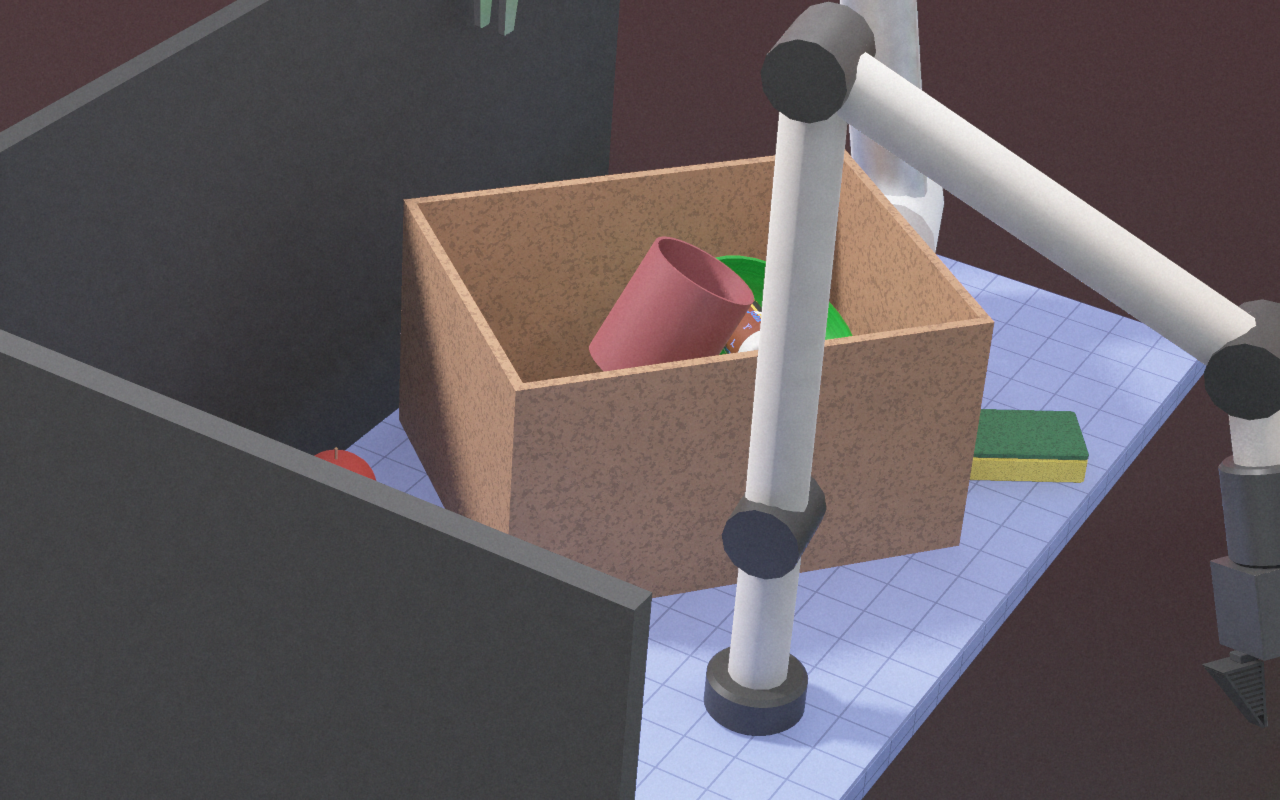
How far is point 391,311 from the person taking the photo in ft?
8.578

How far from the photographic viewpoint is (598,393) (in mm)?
2120

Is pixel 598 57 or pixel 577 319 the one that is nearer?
pixel 577 319

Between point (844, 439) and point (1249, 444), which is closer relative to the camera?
point (1249, 444)

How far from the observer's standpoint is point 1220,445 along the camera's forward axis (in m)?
3.695

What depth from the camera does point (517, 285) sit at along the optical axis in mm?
2399

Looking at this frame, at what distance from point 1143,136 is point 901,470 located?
228.6cm

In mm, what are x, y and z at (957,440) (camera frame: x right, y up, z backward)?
(258, -33, -2275)

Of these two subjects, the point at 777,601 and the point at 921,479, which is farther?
the point at 921,479

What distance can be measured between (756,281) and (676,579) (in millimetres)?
296

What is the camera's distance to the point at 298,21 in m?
2.313

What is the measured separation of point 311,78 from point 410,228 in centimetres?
16.2

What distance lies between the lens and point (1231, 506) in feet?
6.310

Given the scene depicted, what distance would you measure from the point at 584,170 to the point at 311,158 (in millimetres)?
526

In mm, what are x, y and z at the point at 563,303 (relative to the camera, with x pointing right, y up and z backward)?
(-66, 84, -2426)

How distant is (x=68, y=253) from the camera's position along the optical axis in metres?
2.138

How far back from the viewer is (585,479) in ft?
7.088

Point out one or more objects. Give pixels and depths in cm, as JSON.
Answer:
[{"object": "mug", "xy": [672, 309], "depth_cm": 216.5}]
